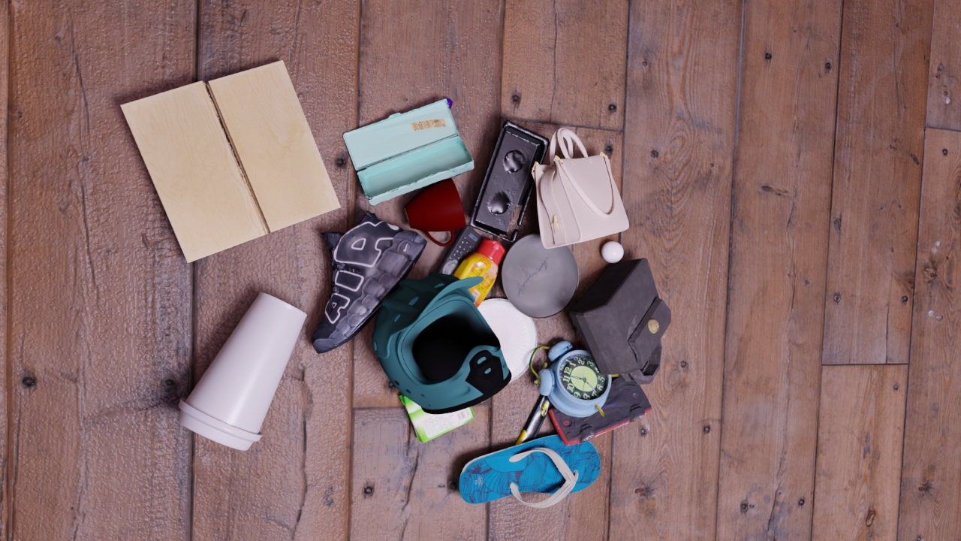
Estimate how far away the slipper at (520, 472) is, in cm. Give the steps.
Opposite edges: (459, 476), (600, 460)
Actual size parallel to the image plane ≈ 25.4 cm
Size in pixels = √((600 - 459)² + (476 - 460)²) = 142 px
Focal length ≈ 690 px
Distance from the camera = focal length · actual size / size in pixels = 690 · 25.4 / 142 = 123.4 cm
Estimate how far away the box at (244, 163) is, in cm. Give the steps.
Opposite edges: (198, 81), (261, 237)
Actual size parallel to the image plane ≈ 26.1 cm
Size in pixels = √((261 - 198)² + (237 - 81)²) = 168 px
Distance from the camera = focal length · actual size / size in pixels = 690 · 26.1 / 168 = 107.2 cm
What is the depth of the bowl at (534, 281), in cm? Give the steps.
Opposite edges: (537, 234), (537, 318)
Actual size parallel to the image plane ≈ 15.0 cm
Size in pixels = 318 - 234 = 84 px
Distance from the camera = focal length · actual size / size in pixels = 690 · 15.0 / 84 = 123.2 cm
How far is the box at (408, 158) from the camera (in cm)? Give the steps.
Opposite edges: (353, 167), (457, 130)
Actual size parallel to the image plane ≈ 18.4 cm
Size in pixels = √((457 - 353)² + (167 - 130)²) = 110 px
Distance from the camera = focal length · actual size / size in pixels = 690 · 18.4 / 110 = 115.4 cm
